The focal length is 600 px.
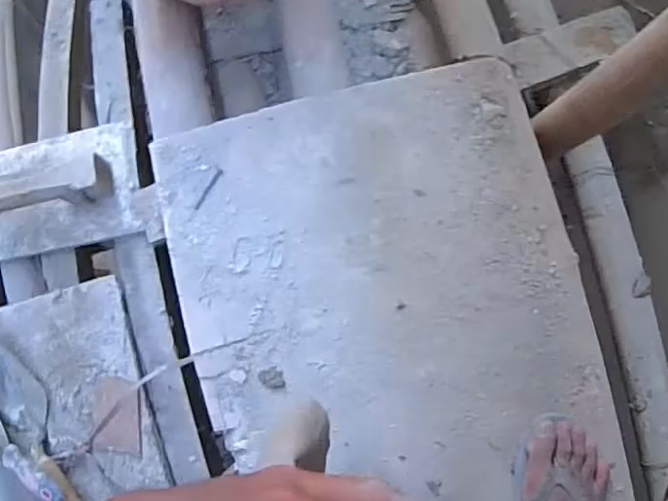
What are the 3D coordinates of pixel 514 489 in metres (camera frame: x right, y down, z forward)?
(0.186, 0.259, 0.582)

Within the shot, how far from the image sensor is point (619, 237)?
0.74 m

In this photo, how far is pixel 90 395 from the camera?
0.69m

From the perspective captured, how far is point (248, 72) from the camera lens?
0.76 meters

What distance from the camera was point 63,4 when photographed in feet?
2.56

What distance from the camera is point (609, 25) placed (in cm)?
71.4

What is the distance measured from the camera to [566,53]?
70.7 centimetres

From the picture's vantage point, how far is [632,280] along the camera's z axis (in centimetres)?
73.7

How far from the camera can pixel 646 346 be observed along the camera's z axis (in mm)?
732

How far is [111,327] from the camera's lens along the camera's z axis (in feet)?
2.29
